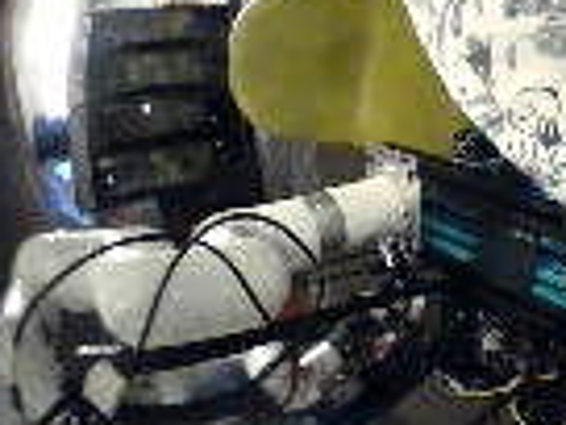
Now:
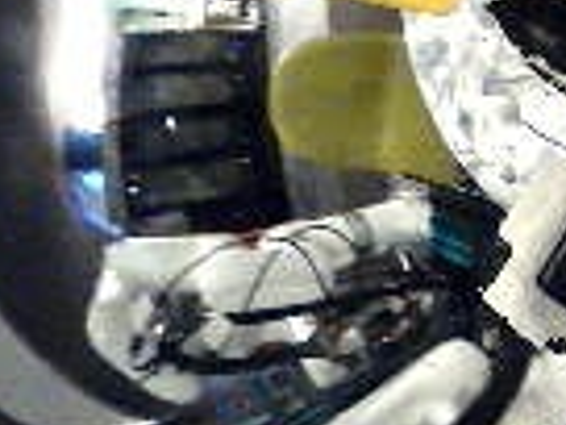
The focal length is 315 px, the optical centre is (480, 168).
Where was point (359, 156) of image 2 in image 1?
[336, 126]
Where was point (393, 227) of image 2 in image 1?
[371, 211]
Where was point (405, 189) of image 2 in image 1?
[389, 162]
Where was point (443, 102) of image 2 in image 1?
[445, 33]
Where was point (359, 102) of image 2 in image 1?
[334, 64]
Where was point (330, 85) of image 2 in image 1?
[300, 43]
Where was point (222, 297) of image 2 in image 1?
[126, 321]
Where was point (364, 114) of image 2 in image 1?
[342, 78]
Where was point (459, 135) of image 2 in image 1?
[469, 78]
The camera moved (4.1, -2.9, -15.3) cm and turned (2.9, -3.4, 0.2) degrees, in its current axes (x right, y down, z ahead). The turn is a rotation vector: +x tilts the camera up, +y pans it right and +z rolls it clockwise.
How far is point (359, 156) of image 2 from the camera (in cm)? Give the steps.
Match in image 1: (336, 126)
Lens distortion: too large to triangulate
Depth ≈ 108.6 cm
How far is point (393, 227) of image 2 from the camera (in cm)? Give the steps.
Match in image 1: (371, 211)
Lens distortion: small
Without the rotation = (371, 211) rotated by (-2.9, 3.4, -0.2) degrees = (391, 227)
Shift in x = 391 − 393 = -2 px, too small to triangulate
Depth ≈ 62.2 cm
